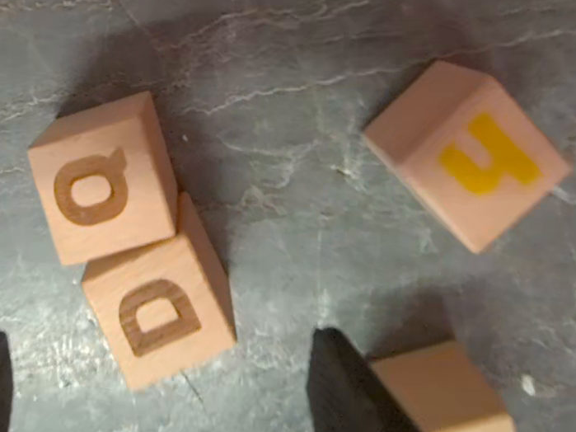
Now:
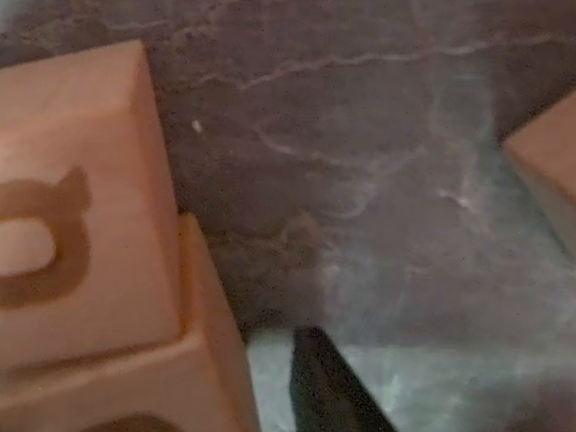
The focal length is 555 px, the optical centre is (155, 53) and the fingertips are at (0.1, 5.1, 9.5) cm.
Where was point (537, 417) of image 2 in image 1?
[421, 314]
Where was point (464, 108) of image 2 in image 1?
[337, 115]
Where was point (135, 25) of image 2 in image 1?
[145, 83]
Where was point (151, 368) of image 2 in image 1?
[161, 253]
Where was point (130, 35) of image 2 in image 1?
[143, 88]
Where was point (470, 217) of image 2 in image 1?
[352, 181]
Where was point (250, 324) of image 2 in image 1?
[228, 261]
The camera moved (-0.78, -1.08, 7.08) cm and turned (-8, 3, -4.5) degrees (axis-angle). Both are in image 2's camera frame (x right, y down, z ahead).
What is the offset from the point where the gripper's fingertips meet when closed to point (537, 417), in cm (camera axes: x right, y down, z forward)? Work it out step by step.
Match in image 1: (421, 314)
Lens distortion: small
With the camera's turn undone = (421, 314) rotated by (8, -3, 4.5) degrees = (356, 237)
Disparity in x = 356 - 537 = -181 px
Pixels from centre = 356 - 155 = 201 px
Depth = (focal length · move right - pixels from centre · move ahead) / disparity = (555 · (-0.78) - 201 · 7.08) / (-181) = (-432.9 - 1423.08) / (-181) = -1855.98 / (-181) = 10.3 cm
Right of the camera ≈ 7.1 cm
Down from the camera ≈ 6.4 cm
Offset = (right, down, depth) - fingertips = (7.1, 6.4, 10.3) - (0.1, 5.1, 9.5) = (7.0, 1.3, 0.8) cm
Is that point where the fingertips would close? no
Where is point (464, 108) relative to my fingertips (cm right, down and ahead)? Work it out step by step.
Match in image 1: (337, 115)
Lens distortion: small
With the camera's turn undone = (337, 115) rotated by (8, -3, 4.5) degrees = (302, 50)
Disparity in x = 302 - 464 = -162 px
Pixels from centre = 302 - 155 = 147 px
Depth = (focal length · move right - pixels from centre · move ahead) / disparity = (555 · (-0.78) - 147 · 7.08) / (-162) = (-432.9 - 1040.76) / (-162) = -1473.66 / (-162) = 9.1 cm
Right of the camera = (x - centre x) · depth / focal length = (464 - 155) · 9.1 / 555 = 5.1 cm
Down from the camera = (y - centre y) · depth / focal length = (108 - 53) · 9.1 / 555 = 0.9 cm
Offset = (right, down, depth) - fingertips = (5.1, 0.9, 9.1) - (0.1, 5.1, 9.5) = (5.0, -4.2, -0.4) cm
Is that point where the fingertips would close? no
